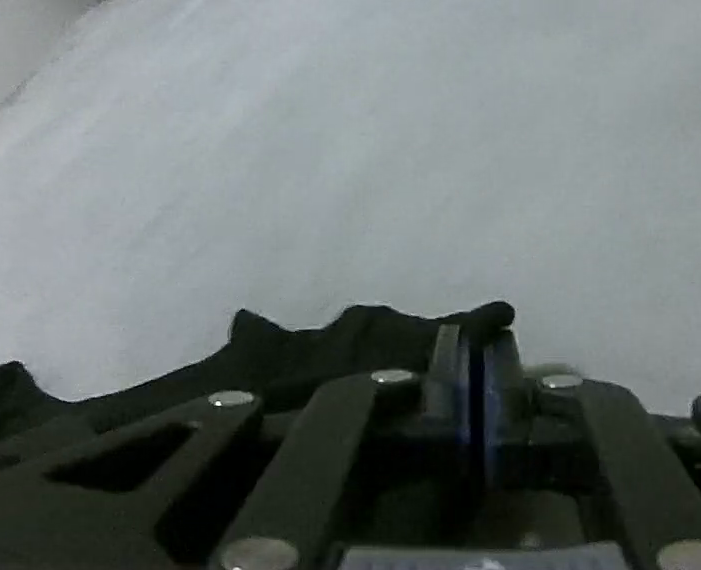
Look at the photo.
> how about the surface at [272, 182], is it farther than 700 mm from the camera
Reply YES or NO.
NO.
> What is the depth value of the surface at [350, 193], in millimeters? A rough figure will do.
It's 291 mm away.
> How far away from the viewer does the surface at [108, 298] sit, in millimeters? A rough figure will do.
That's 367 mm.
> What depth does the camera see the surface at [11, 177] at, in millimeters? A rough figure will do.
The surface at [11, 177] sits about 799 mm away.
